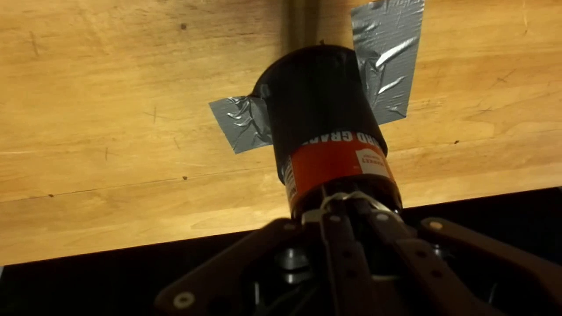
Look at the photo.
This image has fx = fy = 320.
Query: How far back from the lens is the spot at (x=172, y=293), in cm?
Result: 8.7
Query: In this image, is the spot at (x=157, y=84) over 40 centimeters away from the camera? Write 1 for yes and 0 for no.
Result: 0
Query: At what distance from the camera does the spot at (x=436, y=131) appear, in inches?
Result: 13.0
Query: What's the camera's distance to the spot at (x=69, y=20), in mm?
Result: 188
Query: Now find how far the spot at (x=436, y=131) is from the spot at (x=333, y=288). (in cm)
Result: 29.4
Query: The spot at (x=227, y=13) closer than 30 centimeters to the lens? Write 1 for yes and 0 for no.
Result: 1
